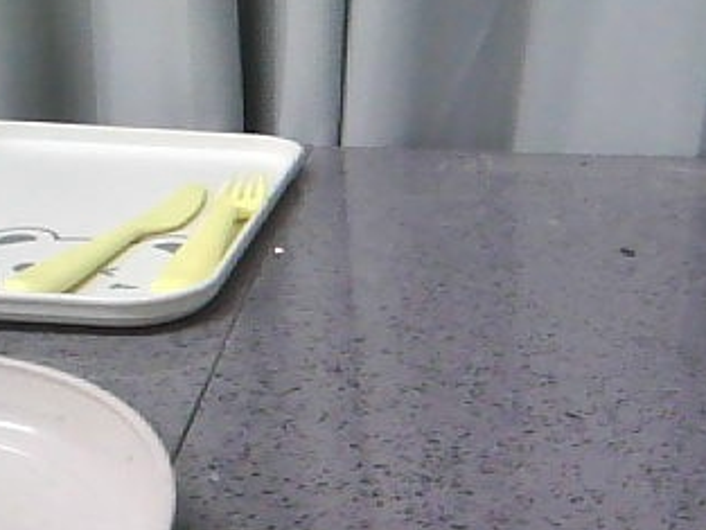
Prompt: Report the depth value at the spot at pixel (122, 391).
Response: 0.378 m

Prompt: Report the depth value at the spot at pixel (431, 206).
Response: 0.584 m

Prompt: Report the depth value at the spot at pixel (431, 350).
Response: 0.410 m

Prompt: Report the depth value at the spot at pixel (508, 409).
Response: 0.365 m

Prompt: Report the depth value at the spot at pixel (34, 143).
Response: 0.668 m

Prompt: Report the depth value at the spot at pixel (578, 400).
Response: 0.370 m

